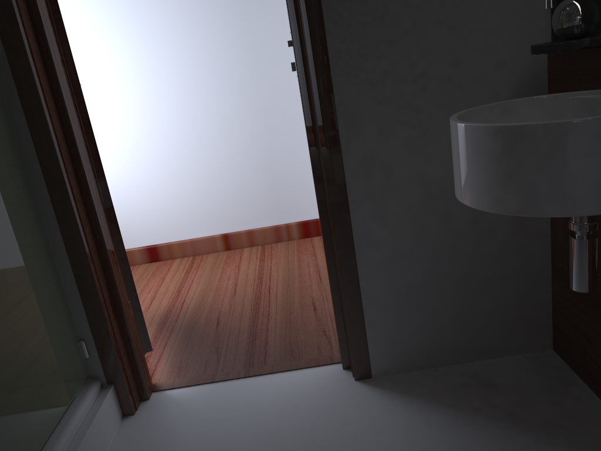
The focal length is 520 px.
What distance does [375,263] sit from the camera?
1621 millimetres

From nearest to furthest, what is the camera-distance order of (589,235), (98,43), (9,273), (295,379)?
(589,235) < (9,273) < (295,379) < (98,43)

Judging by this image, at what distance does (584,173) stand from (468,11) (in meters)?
0.74

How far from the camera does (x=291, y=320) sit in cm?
222

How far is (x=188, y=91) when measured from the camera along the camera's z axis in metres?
2.98

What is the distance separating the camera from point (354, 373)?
5.67 ft

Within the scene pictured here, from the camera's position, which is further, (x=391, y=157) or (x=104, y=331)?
(x=104, y=331)

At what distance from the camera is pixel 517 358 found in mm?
1713

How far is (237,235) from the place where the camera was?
3212 millimetres

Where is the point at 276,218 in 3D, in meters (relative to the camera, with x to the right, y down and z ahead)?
(-0.15, -0.05, 3.21)

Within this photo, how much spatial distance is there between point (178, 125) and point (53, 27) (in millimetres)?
1512

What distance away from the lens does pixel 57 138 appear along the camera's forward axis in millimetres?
1504

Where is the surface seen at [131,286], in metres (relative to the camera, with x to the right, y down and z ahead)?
(-0.58, 0.21, 1.80)

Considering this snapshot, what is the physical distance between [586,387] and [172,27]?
2.59m

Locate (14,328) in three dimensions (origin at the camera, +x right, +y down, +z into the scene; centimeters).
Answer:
(-72, 26, 132)

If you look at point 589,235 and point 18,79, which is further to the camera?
point 18,79

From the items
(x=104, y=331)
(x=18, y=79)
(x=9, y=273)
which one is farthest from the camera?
(x=104, y=331)

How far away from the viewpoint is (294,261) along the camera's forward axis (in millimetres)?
2880

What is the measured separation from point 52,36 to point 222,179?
167cm

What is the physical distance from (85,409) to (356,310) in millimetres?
877

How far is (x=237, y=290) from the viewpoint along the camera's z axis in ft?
8.59

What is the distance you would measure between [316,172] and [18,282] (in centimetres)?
88
